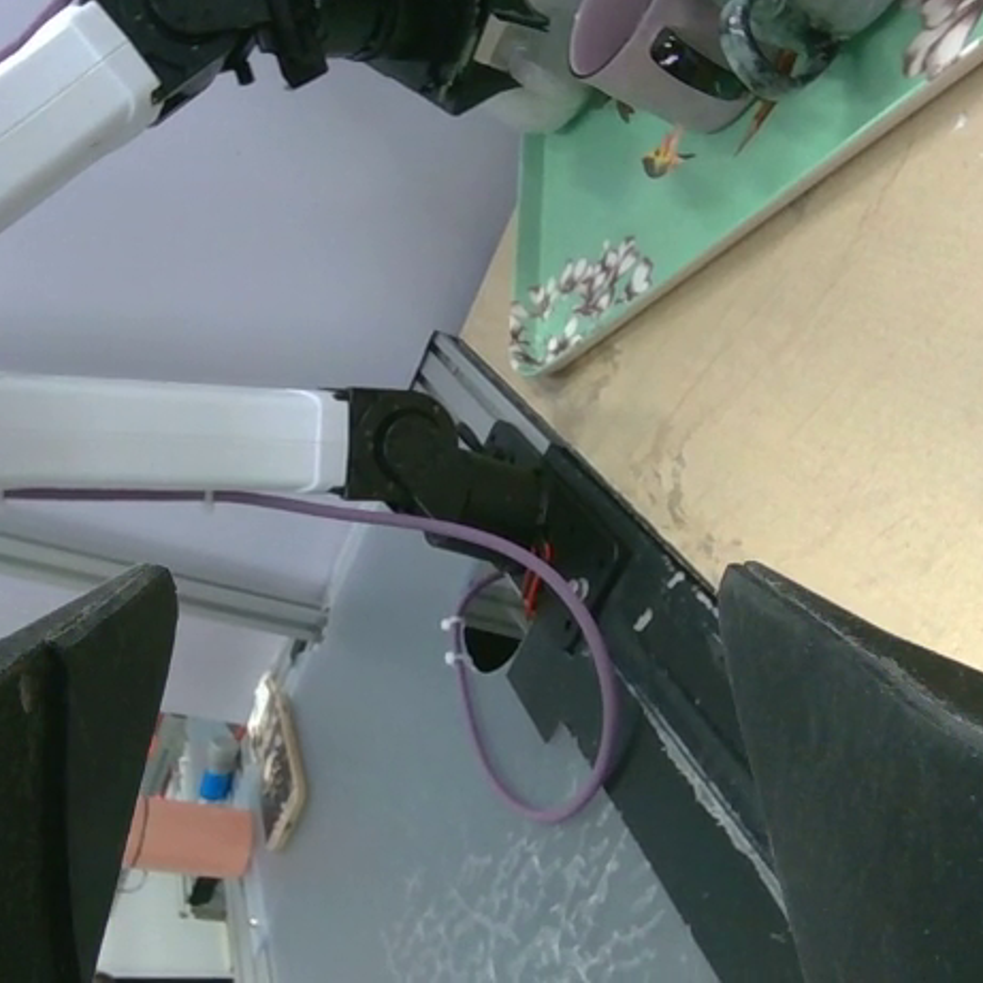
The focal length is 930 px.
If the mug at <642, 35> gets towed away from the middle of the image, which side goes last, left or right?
Left.

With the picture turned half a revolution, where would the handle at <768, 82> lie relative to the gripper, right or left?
Left.

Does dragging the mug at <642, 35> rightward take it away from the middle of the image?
Yes.

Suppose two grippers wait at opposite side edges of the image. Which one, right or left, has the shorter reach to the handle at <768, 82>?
Right.

